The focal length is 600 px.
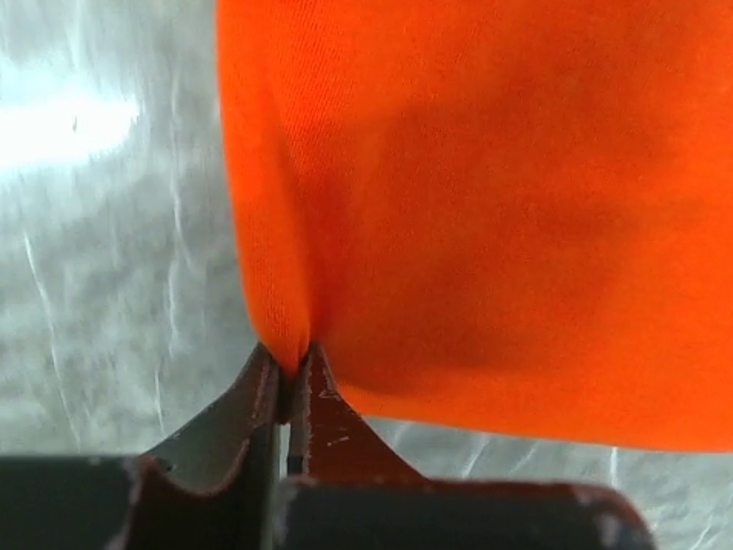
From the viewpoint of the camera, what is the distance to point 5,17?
0.328ft

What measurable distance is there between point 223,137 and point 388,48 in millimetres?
36

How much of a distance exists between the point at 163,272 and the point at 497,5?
0.087 meters

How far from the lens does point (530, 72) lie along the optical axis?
0.117m

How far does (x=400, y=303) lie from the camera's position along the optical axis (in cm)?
14.2

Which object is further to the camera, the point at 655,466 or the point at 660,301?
the point at 655,466

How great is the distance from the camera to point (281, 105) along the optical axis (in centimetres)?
11.7

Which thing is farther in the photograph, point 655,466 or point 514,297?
point 655,466

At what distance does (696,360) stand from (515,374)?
0.153ft

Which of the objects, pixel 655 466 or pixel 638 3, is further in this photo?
pixel 655 466

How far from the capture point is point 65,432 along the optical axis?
0.503ft

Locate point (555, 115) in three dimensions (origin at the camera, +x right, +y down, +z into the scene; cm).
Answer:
(3.7, -3.1, 12.2)

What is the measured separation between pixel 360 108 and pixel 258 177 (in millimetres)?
25

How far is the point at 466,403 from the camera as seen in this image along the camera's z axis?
6.36 inches

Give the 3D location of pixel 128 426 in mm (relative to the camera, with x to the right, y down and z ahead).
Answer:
(-64, 41, 156)

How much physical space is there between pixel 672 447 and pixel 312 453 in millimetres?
137

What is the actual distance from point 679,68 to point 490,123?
0.120 ft

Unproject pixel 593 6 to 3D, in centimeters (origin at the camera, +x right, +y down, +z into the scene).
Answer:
(4.1, -4.9, 11.2)

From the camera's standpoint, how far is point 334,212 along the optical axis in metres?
0.130

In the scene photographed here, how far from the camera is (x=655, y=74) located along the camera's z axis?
4.71 inches

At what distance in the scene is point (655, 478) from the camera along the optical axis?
0.208 meters

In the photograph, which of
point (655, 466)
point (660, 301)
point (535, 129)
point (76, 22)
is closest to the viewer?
point (76, 22)

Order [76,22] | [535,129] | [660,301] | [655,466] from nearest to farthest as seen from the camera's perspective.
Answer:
[76,22] → [535,129] → [660,301] → [655,466]
